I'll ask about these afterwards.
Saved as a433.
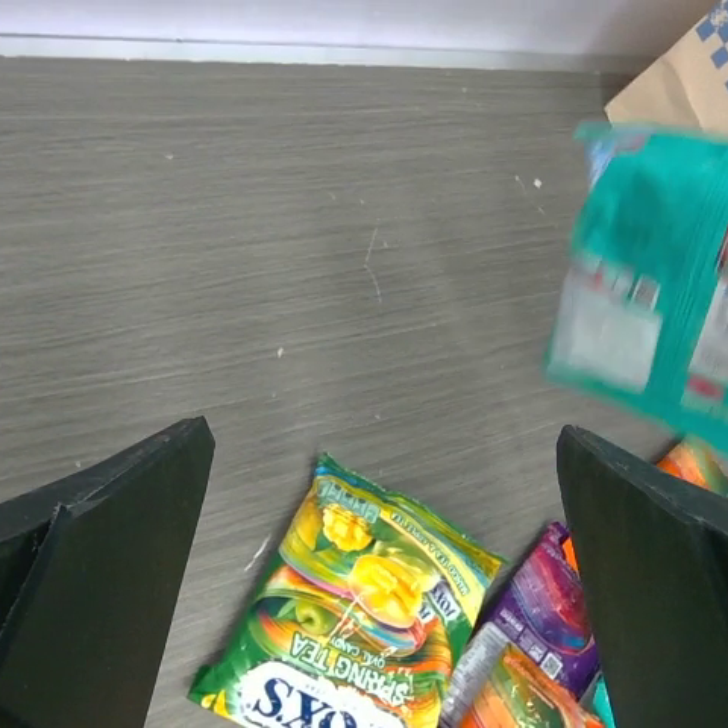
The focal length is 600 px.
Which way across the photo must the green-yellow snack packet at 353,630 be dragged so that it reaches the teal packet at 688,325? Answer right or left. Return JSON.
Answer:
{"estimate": "right"}
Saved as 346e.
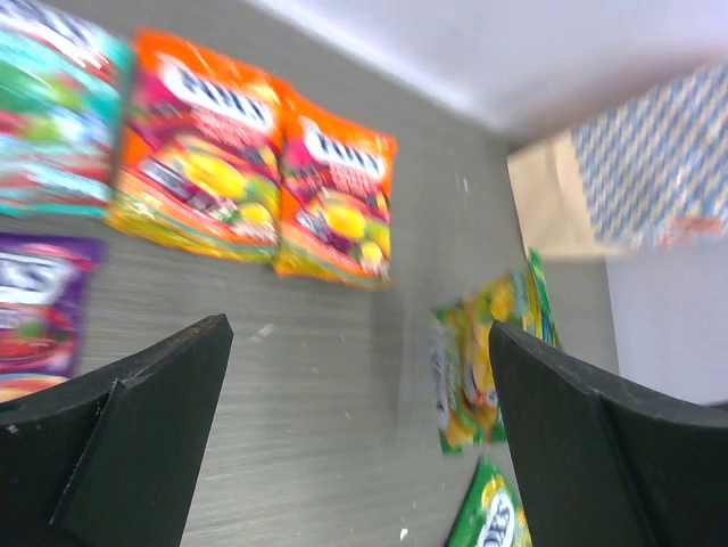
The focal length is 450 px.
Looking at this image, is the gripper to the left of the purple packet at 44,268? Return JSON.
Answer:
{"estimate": false}
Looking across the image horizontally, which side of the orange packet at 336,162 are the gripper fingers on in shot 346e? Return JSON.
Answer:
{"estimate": "right"}
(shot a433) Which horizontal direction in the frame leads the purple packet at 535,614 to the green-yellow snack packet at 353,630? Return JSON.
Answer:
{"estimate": "left"}
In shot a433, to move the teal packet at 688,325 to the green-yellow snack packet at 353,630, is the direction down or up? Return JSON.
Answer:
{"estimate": "down"}
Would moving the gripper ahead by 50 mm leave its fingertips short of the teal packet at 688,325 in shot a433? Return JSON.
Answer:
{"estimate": true}
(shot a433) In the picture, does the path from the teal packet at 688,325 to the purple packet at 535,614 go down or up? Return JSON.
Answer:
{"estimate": "down"}
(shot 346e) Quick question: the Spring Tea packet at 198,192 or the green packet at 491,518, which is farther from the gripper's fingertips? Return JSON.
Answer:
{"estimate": "green packet"}
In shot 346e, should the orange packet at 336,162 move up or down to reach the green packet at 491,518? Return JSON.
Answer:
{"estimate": "down"}
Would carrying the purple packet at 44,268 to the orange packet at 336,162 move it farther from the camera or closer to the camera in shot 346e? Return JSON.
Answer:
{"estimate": "farther"}
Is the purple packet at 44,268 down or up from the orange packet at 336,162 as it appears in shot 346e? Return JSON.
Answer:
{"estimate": "down"}
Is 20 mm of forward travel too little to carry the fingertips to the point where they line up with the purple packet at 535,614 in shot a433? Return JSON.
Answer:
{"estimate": true}
